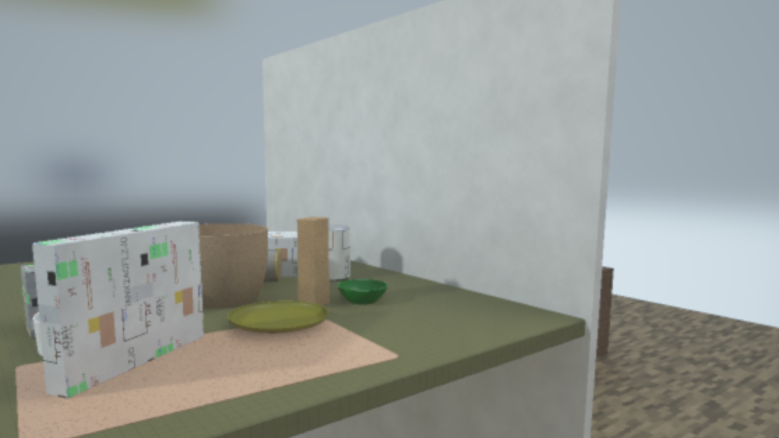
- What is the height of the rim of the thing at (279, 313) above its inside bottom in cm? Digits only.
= 1
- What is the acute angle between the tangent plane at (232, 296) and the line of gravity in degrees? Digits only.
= 20
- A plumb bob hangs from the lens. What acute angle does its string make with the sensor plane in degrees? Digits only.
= 6
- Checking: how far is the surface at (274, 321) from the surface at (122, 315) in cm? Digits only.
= 24
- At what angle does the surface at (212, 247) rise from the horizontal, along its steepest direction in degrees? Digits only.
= 89
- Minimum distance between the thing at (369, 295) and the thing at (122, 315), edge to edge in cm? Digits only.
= 25
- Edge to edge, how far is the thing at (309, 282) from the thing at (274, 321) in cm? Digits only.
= 2
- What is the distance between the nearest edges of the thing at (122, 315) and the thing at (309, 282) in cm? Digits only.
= 20
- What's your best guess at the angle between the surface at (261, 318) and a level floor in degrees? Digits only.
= 1
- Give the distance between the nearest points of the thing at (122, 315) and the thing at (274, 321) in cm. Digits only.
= 4
